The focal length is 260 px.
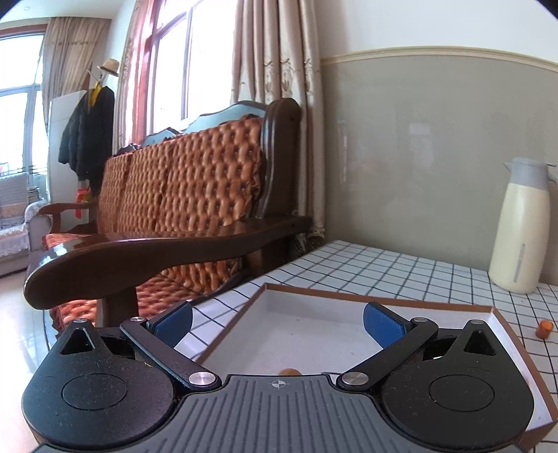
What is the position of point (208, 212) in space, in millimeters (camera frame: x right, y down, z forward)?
(-204, -83, 733)

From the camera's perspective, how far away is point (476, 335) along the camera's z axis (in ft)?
0.24

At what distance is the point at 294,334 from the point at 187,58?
1577 millimetres

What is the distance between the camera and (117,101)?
1.49m

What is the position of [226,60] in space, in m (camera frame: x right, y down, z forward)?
(-0.247, -0.858, 1.006)

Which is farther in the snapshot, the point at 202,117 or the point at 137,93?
the point at 137,93

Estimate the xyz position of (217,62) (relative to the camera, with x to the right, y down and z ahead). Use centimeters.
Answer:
(-31.0, -89.5, 105.9)

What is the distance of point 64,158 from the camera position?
5.088ft

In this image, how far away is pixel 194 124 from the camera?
0.90 m

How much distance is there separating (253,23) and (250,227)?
72.8cm

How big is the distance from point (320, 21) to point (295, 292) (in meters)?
0.85

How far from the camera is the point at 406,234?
2.066 feet

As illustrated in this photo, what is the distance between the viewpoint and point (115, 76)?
152.6 centimetres

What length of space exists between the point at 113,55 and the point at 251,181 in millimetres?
2698

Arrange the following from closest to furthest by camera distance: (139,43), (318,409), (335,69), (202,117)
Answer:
(318,409) < (335,69) < (202,117) < (139,43)

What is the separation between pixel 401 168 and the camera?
605 millimetres

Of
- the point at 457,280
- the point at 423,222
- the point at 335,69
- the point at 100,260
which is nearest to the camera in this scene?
the point at 100,260

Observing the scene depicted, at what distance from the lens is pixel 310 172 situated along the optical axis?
72.4 cm

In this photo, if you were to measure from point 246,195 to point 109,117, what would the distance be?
1.81 m

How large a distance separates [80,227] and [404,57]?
2000 millimetres

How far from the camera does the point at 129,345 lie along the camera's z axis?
78 mm

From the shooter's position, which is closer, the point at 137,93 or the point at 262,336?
the point at 262,336

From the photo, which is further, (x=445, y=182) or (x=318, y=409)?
(x=445, y=182)
